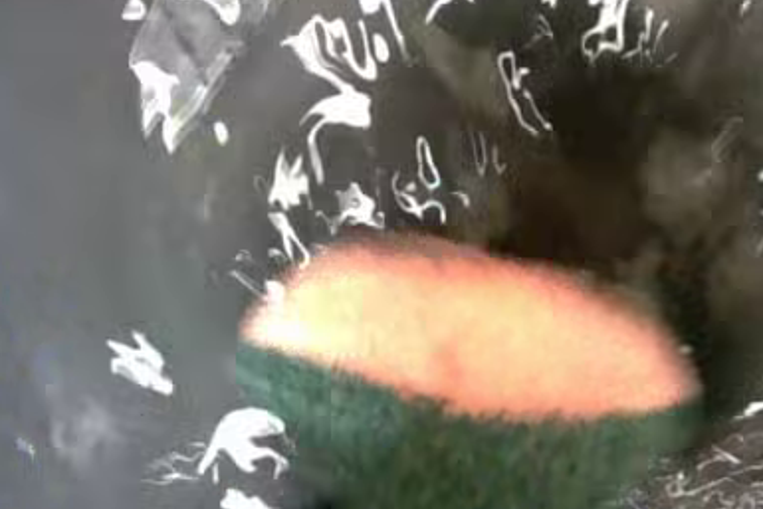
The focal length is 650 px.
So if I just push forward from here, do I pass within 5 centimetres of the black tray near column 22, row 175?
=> no
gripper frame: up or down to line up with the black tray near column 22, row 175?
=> up
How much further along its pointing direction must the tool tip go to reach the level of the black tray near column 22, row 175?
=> 1.3 centimetres
